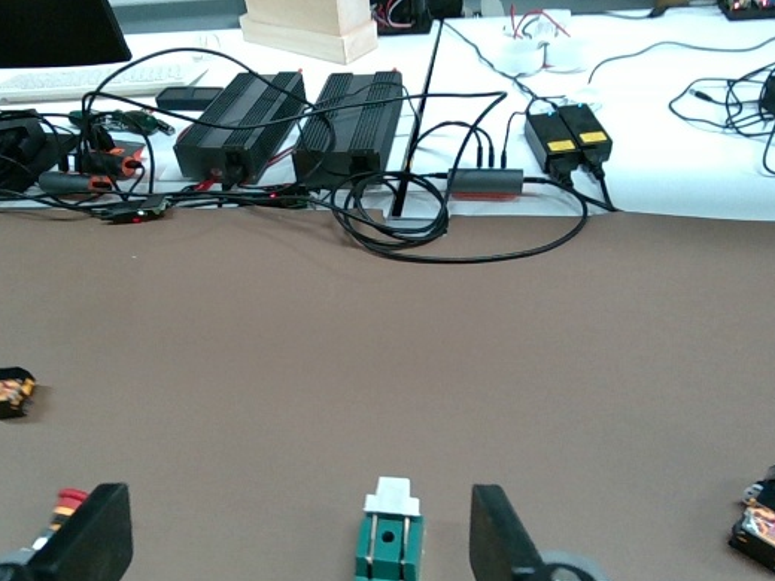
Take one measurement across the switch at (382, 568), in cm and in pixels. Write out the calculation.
Actual span ~ 4.2 cm
Edge pixels: (355, 565), (419, 573)
Span in the image = sqrt((419 - 355)**2 + (573 - 565)**2) = 64 px
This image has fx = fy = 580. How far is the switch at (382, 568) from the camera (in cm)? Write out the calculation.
Depth = focal length * actual span / span in the image = 580 * 4.2 / 64 = 38.1 cm
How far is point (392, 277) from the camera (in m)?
0.646
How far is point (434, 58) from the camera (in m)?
1.071
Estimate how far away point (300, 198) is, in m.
0.755
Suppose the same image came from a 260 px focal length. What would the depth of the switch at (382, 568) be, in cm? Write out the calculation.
Depth = focal length * actual span / span in the image = 260 * 4.2 / 64 = 17.1 cm
